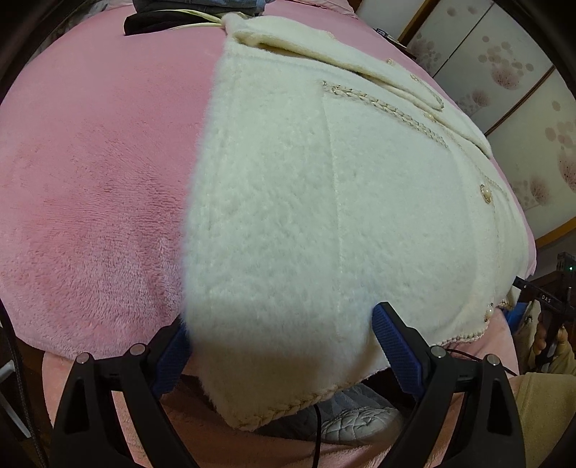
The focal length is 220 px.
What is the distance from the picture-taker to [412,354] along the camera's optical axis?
2.58 inches

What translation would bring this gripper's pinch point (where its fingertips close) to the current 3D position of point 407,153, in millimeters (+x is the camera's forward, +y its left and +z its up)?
(3, -87, 100)

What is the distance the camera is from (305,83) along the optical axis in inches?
4.74

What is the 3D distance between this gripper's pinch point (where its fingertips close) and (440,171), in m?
0.16

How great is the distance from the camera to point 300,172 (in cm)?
10.3

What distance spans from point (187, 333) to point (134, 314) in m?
0.03

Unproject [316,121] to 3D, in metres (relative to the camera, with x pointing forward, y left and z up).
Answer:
(0.112, -0.017, 0.070)

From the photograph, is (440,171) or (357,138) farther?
(440,171)

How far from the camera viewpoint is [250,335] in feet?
0.29

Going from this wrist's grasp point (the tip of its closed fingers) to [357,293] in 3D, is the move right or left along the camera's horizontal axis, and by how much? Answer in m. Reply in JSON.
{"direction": "right", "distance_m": 0.035}

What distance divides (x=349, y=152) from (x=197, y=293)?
4.21 inches

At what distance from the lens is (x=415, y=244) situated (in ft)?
0.40

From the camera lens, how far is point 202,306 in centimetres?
8.5

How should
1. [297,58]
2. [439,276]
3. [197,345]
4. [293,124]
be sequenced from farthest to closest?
1. [297,58]
2. [439,276]
3. [293,124]
4. [197,345]

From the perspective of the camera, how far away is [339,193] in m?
0.11

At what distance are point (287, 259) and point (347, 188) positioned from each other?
0.165 ft

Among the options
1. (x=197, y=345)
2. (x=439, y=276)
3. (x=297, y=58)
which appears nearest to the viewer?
(x=197, y=345)

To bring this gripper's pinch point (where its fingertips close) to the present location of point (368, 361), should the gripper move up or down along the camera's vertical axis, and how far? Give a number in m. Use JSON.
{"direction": "down", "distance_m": 0.031}

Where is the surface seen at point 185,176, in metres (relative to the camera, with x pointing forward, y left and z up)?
(0.103, 0.052, 0.035)

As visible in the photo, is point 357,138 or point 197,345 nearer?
point 197,345

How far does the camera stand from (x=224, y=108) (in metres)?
0.11

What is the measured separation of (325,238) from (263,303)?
4.1cm

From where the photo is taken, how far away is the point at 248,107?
11.0 centimetres

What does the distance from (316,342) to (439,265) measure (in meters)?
0.10

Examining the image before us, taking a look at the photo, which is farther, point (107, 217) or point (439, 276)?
point (439, 276)

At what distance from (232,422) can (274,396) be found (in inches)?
1.04

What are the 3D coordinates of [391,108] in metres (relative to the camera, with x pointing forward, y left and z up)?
(0.137, -0.081, 0.107)
